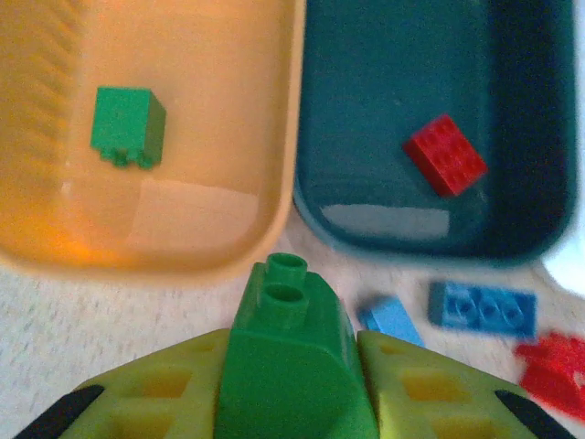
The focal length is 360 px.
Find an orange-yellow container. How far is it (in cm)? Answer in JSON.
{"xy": [196, 219], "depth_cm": 23.5}
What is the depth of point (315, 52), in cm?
25.9
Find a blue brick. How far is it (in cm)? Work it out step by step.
Position in the image: (492, 310)
Opposite edges: (428, 301), (536, 316)
Apparent size = √((536 - 428)² + (316 - 301)²) = 109 px
Physical size ≈ 6.8 cm
Distance = focal length · physical size / apparent size = 360 · 6.8 / 109 = 22.5 cm
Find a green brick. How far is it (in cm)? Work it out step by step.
Position in the image: (129, 118)
Opposite edges: (126, 166), (130, 88)
Apparent size = √((130 - 126)² + (166 - 88)²) = 78 px
Physical size ≈ 4.9 cm
Distance = focal length · physical size / apparent size = 360 · 4.9 / 78 = 22.6 cm
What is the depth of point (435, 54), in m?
0.269
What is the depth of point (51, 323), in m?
0.225
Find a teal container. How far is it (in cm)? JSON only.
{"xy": [388, 66], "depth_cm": 26.4}
